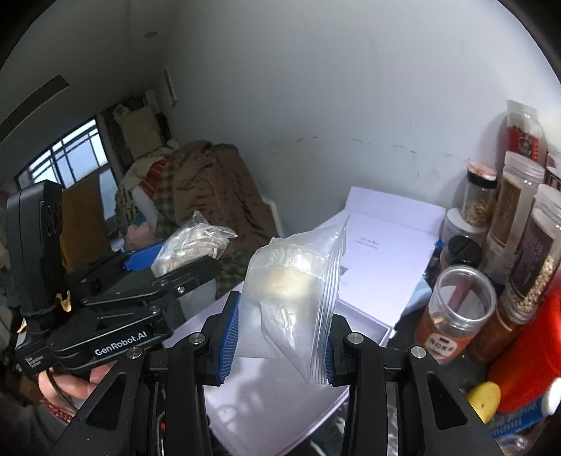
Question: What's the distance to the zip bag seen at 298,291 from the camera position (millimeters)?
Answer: 98 mm.

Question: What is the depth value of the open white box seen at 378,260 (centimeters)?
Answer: 30.4 cm.

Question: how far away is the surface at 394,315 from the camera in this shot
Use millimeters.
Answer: 220 mm.

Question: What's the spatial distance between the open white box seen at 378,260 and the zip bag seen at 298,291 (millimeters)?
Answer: 253 mm.

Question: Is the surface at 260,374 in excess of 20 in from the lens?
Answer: No.

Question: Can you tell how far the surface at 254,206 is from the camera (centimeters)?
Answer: 85.3 cm.

